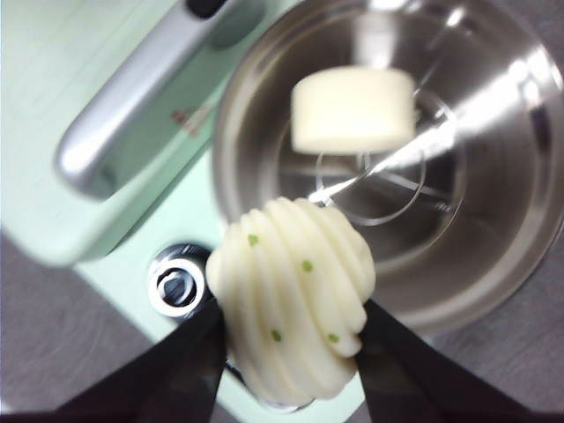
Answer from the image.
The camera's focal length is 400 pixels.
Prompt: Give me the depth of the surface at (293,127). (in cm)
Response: 20.9

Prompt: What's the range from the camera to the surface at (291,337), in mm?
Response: 104

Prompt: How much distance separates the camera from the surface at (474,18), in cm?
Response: 17.3

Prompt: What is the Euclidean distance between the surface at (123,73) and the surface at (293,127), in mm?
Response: 86

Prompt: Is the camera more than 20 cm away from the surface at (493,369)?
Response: Yes.

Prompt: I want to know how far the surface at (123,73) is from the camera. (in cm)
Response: 18.9

